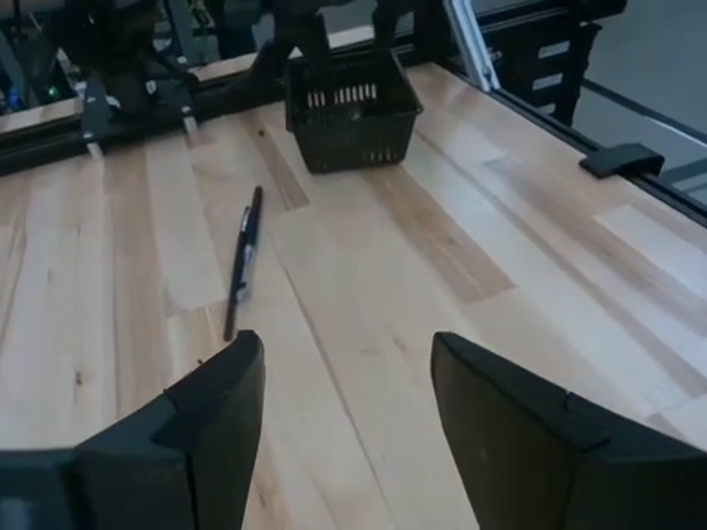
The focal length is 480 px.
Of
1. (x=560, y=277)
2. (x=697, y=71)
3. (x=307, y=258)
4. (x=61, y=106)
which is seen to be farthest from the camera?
(x=697, y=71)

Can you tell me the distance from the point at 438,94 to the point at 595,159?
7.72 inches

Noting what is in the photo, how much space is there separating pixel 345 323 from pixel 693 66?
2.759 m

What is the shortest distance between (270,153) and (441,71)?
9.81 inches

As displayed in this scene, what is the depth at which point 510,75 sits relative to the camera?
25.55 inches

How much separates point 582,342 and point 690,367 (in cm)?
5.1

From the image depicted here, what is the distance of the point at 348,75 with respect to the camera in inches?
20.21

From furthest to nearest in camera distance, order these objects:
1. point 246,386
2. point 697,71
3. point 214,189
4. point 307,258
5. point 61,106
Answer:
point 697,71
point 61,106
point 214,189
point 307,258
point 246,386

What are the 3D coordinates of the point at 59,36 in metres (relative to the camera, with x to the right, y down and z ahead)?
(-0.287, -0.224, 0.441)

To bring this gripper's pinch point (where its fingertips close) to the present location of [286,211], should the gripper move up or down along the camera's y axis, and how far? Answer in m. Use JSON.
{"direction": "up", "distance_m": 0.065}

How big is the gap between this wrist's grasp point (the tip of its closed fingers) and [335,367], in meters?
0.174

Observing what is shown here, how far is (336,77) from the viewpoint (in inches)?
20.21

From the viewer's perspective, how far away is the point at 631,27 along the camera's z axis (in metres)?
2.797

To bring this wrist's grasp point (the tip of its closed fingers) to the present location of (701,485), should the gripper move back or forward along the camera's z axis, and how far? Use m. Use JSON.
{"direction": "back", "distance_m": 0.065}

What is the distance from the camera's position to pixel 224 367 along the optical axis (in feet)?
0.268

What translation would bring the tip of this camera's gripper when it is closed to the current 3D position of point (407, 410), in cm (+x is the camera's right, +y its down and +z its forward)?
(2.8, 5.7, 14.6)

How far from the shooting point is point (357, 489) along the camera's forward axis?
227mm

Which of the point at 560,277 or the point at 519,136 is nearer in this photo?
the point at 560,277

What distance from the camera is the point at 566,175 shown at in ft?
1.319

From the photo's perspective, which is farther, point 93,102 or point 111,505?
point 93,102

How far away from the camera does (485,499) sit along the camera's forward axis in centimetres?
8.4

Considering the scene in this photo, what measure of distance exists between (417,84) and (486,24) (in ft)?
0.483

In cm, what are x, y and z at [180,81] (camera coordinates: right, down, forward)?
(-20.0, -21.2, 53.6)

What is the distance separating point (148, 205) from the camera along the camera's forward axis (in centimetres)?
42.1

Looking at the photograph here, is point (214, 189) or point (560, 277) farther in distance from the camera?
point (214, 189)

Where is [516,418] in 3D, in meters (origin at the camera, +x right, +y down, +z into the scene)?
(0.024, 0.023, 0.074)

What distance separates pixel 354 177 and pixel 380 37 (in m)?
0.114
